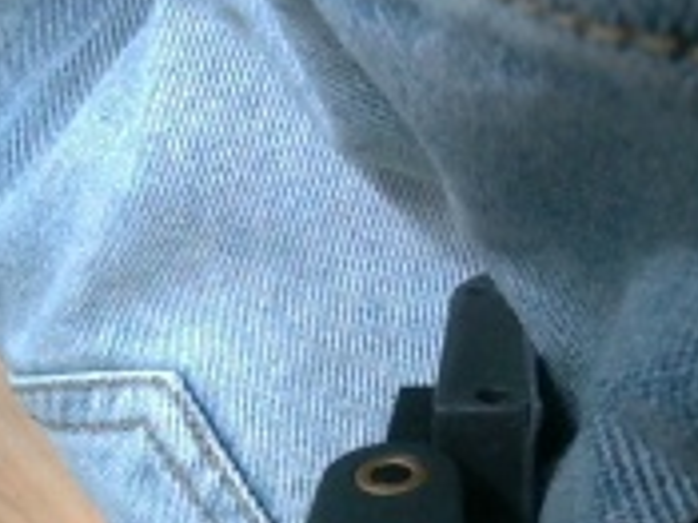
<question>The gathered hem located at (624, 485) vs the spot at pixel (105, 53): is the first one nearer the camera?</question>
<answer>Yes</answer>
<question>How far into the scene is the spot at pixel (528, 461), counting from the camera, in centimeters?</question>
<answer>7.7 cm</answer>
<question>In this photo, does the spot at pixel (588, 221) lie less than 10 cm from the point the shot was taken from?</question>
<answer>Yes</answer>
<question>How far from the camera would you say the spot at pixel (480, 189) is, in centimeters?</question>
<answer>7.8 cm</answer>
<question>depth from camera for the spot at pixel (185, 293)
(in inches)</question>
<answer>5.8 in</answer>
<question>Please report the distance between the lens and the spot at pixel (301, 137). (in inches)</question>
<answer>5.1 in</answer>
